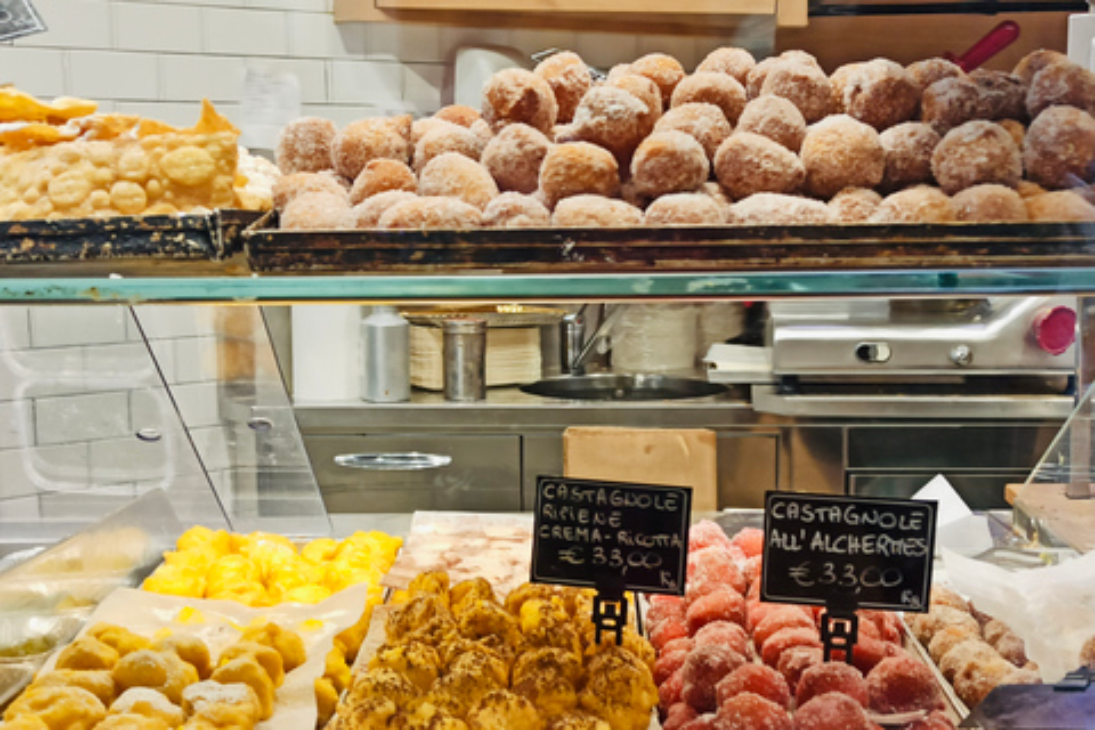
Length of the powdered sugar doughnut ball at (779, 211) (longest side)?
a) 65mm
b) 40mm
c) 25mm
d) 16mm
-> a
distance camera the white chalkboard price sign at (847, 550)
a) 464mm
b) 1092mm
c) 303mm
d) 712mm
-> b
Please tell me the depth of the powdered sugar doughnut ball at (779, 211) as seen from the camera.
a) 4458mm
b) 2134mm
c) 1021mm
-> c
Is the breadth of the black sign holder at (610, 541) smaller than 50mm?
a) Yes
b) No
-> b
